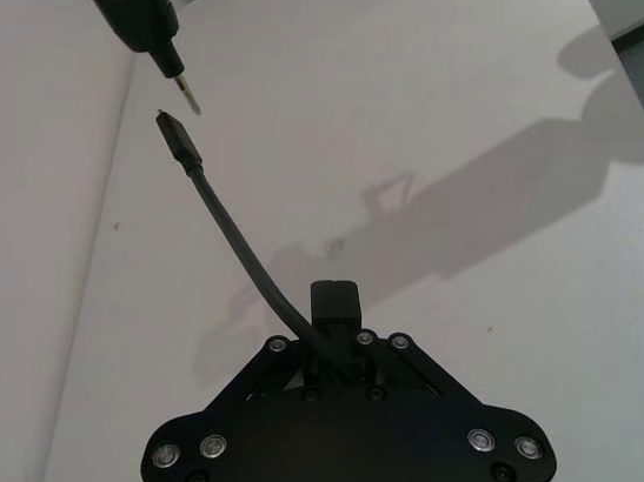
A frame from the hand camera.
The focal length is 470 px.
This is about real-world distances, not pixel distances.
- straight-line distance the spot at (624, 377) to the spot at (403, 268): 14.7 centimetres
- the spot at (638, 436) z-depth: 23.5 centimetres
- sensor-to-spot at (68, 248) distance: 59.6 centimetres
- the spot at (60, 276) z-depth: 56.6 centimetres
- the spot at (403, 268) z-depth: 33.9 centimetres
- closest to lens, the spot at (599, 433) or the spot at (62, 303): the spot at (599, 433)
